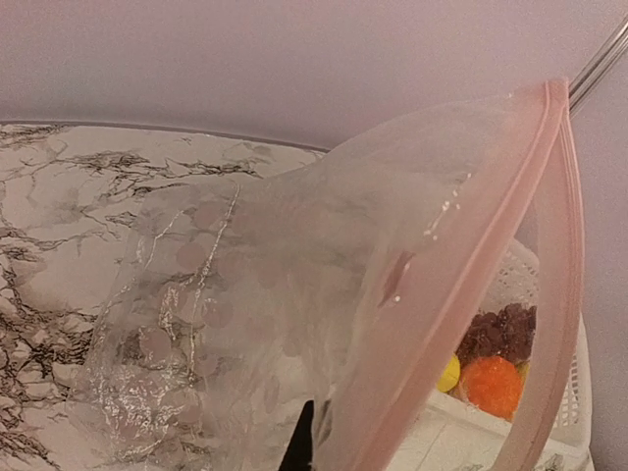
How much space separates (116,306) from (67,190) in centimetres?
16.2

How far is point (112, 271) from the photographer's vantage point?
0.933 feet

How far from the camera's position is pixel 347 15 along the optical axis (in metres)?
0.360

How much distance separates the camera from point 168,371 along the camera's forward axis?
0.257 meters

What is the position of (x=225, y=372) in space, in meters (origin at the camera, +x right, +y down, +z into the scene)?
(-0.086, 0.118, 0.277)

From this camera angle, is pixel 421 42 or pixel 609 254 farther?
pixel 609 254

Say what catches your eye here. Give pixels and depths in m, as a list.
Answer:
- bag [275,304]: 0.336 m

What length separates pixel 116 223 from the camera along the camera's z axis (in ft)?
1.026

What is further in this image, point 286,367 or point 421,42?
point 421,42

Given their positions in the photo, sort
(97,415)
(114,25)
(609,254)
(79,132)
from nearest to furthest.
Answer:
(97,415)
(114,25)
(79,132)
(609,254)

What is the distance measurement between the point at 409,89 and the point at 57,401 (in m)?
0.592

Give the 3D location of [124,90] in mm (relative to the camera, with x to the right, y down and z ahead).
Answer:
(-271, -209, 370)

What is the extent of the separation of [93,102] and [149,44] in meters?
0.122

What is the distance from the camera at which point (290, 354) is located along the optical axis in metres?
0.306

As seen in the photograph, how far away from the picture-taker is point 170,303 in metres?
0.293

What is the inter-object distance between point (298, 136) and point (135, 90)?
0.857 ft

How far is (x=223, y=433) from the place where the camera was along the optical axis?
24.5cm

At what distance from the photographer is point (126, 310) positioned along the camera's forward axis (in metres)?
0.270
